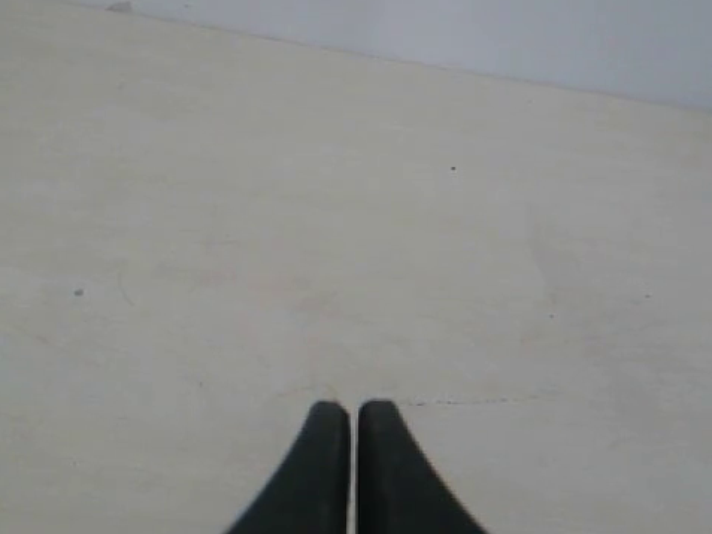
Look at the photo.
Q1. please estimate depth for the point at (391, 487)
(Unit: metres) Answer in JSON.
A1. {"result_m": 0.088}

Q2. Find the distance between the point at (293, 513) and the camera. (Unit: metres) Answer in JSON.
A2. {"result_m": 0.082}

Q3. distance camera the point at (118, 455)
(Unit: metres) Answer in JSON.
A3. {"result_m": 0.291}

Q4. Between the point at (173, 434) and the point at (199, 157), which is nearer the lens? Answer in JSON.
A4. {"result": "point at (173, 434)"}

